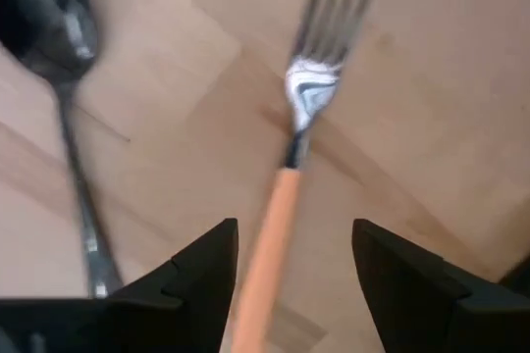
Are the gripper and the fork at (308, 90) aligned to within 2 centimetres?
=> no
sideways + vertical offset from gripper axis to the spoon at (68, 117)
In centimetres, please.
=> 9.7 centimetres left; 3.2 centimetres up
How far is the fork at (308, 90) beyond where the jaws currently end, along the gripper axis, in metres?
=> ~0.052 metres
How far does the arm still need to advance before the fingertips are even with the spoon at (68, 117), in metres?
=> ~0.041 metres
